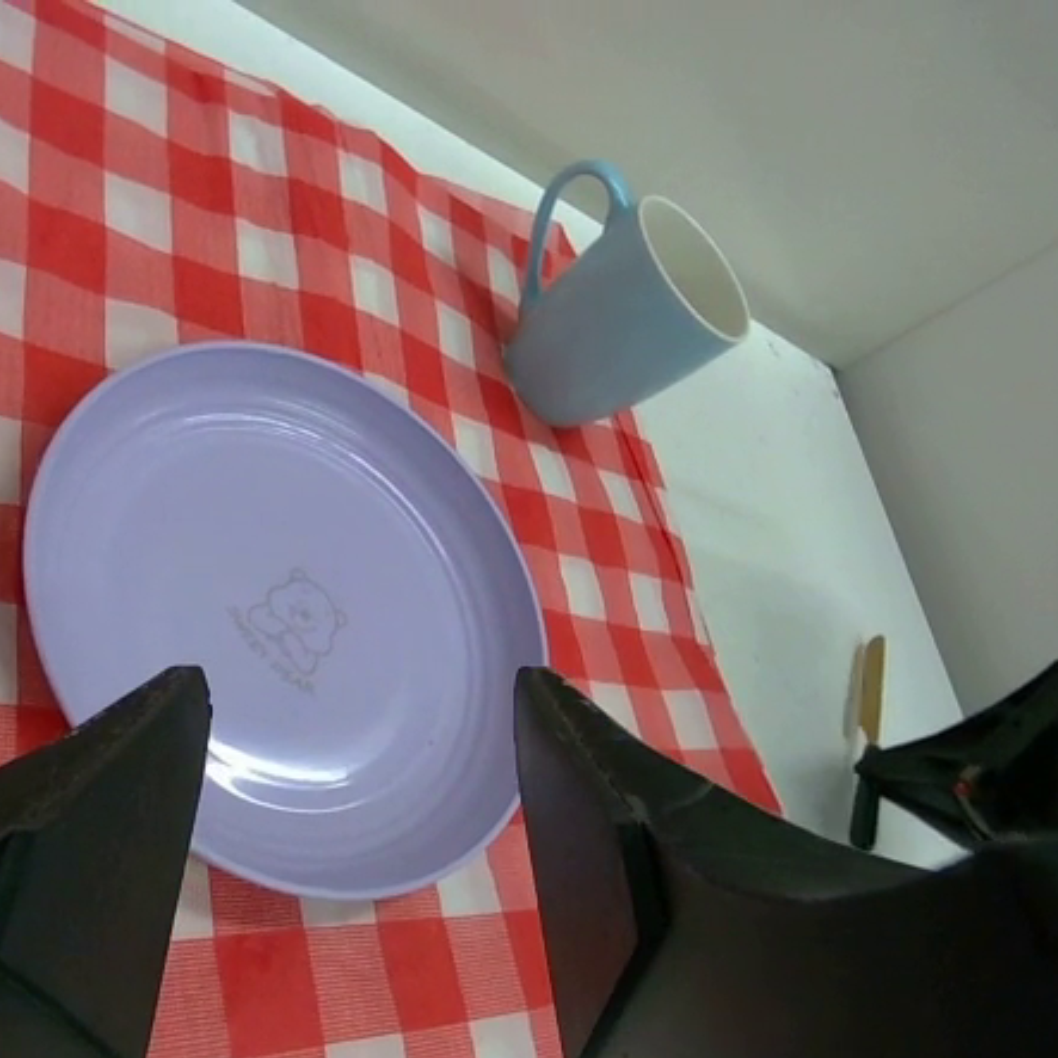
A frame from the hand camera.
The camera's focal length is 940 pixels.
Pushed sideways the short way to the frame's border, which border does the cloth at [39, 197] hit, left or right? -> left
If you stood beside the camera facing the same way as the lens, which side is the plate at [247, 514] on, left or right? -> left
